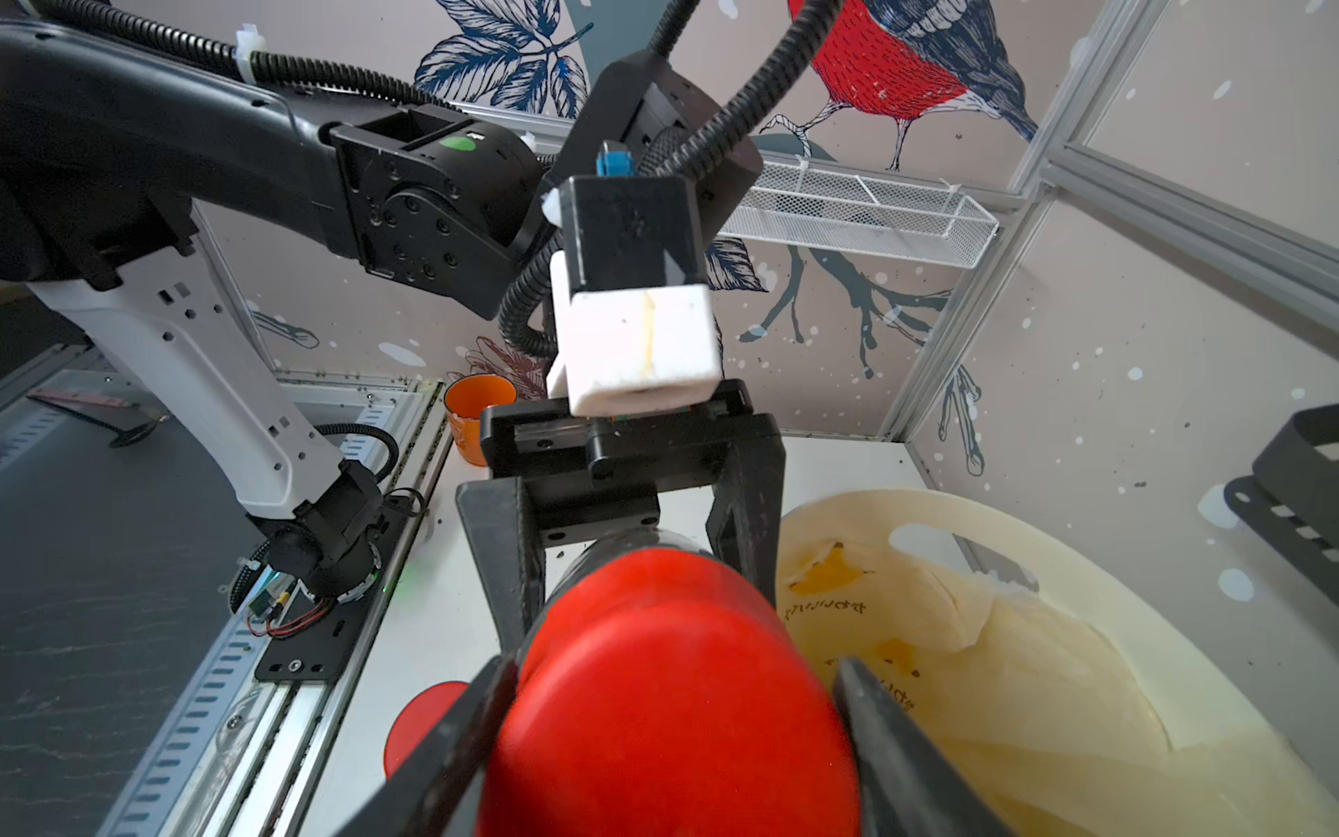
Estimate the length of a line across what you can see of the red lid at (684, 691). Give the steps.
Physical span ≈ 5.1 cm
Edge pixels: (519, 691), (825, 692)
Span in pixels = √((825 − 519)² + (692 − 691)²) = 306 px
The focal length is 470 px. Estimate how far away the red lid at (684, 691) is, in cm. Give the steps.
Distance from the camera = focal length × physical span ÷ span in pixels = 470 × 5.1 ÷ 306 = 7.8 cm
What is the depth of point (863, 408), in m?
0.820
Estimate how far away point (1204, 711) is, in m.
0.233
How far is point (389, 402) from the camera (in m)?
0.703
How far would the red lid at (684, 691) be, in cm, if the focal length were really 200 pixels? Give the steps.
Distance from the camera = focal length × physical span ÷ span in pixels = 200 × 5.1 ÷ 306 = 3.3 cm
